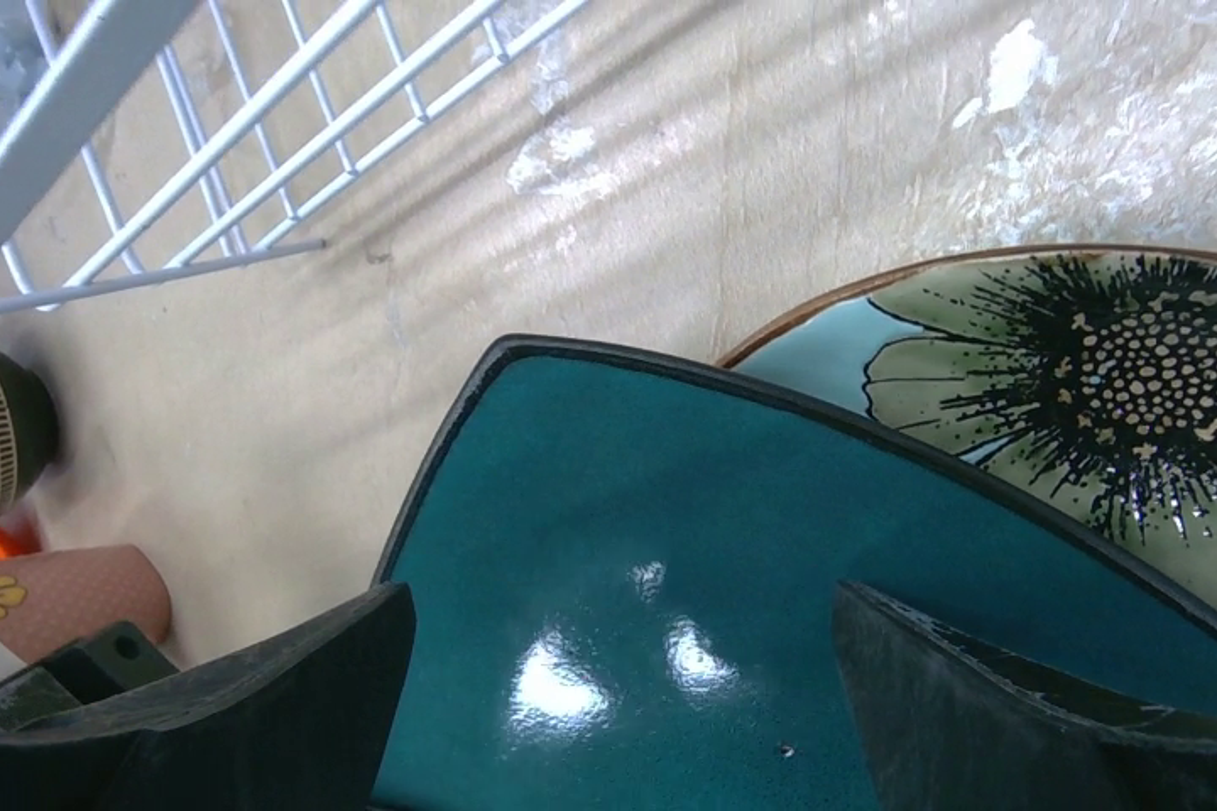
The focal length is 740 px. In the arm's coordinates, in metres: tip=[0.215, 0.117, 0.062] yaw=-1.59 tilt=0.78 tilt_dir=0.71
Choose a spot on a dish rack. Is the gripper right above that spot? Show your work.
Dish rack: at (120, 41)
Spot straight below the gripper: (647, 575)
Offset right in the image ≈ -0.046 m
Offset up in the image ≈ 0.096 m
Image right, in the arm's axes = (cos(yaw), sin(yaw)) = (cos(-1.59), sin(-1.59)) = (-0.019, -1.000)
Image up, in the arm's axes = (-sin(yaw), cos(yaw)) = (1.000, -0.019)
Move = offset right * image right + offset up * image up = -0.046 * (-0.019, -1.000) + 0.096 * (1.000, -0.019) = (0.097, 0.044) m
Target = tip + move = (0.215, 0.117) + (0.097, 0.044) = (0.312, 0.161) m
Distance to move = sqrt(0.097^2 + 0.044^2) = 0.107 m
Lined up (within 0.02 m)? 0.107 >= 0.02, so no
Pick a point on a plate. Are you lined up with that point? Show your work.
Plate: at (1109, 370)
Spot straight below the gripper: (647, 575)
Offset right in the image ≈ 0.079 m
Offset up in the image ≈ 0.046 m
Image right, in the arm's axes = (cos(yaw), sin(yaw)) = (cos(-1.59), sin(-1.59)) = (-0.019, -1.000)
Image up, in the arm's axes = (-sin(yaw), cos(yaw)) = (1.000, -0.019)
Move = offset right * image right + offset up * image up = 0.079 * (-0.019, -1.000) + 0.046 * (1.000, -0.019) = (0.044, -0.080) m
Target = tip + move = (0.215, 0.117) + (0.044, -0.080) = (0.259, 0.037) m
Distance to move = sqrt(0.044^2 + (-0.080)^2) = 0.091 m
Lined up (within 0.02 m)? 0.091 >= 0.02, so no
